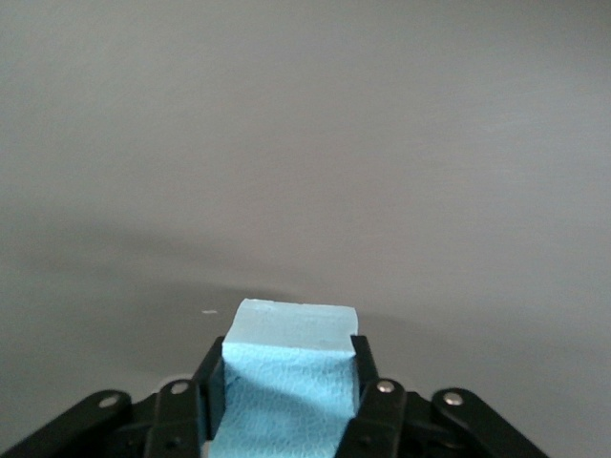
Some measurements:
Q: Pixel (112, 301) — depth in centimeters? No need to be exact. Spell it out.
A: Twenty-six centimetres
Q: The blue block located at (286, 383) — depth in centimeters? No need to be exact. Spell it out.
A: Fourteen centimetres
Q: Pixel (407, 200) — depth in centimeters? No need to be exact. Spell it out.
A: Twenty-five centimetres
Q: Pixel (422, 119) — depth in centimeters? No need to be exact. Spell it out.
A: Twenty-five centimetres
